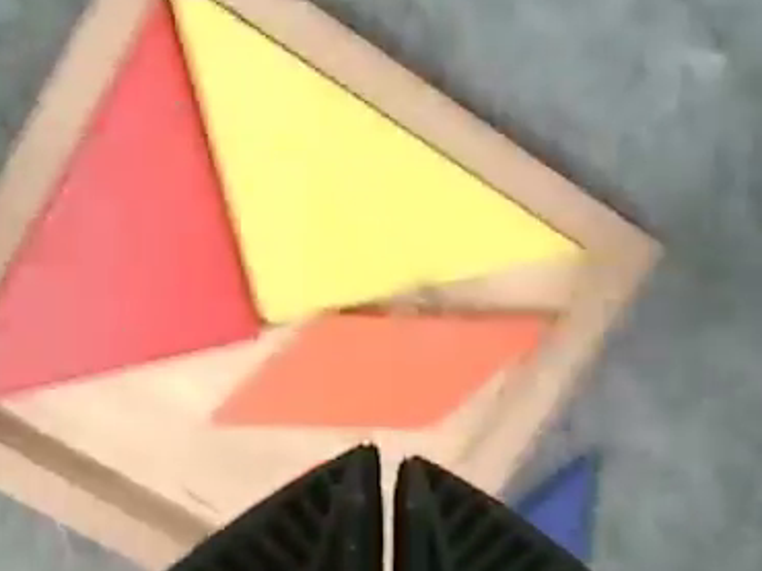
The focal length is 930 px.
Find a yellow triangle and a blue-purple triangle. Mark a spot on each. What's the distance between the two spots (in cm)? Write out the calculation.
Yellow triangle: pixel (353, 213), depth: about 19.4 cm
Blue-purple triangle: pixel (559, 506), depth: about 21.7 cm
Gap across the image: about 8.0 cm
Depth gap = 21.7 - 19.4 = 2.3 cm
Distance = sqrt(gap across the image^2 + depth gap^2) = sqrt(8.0^2 + 2.3^2) = 8.3 cm
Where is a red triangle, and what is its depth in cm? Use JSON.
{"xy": [124, 279], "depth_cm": 19.4}
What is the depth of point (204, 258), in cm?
19.4
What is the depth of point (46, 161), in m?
0.19
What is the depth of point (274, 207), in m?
0.19
